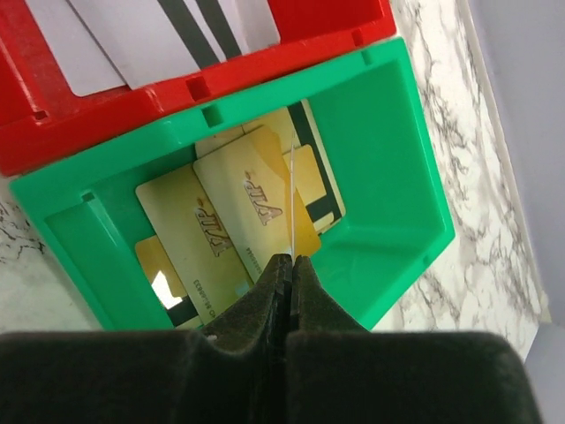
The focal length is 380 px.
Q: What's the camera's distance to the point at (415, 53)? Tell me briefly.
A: Estimated at 34.1 centimetres.
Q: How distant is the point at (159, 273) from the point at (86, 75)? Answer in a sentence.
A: That's roughly 9.6 centimetres.
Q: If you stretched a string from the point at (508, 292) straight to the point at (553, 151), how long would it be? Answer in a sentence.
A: I'd say 18.0 centimetres.
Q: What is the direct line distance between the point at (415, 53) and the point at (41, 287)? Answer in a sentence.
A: The distance is about 33.3 centimetres.
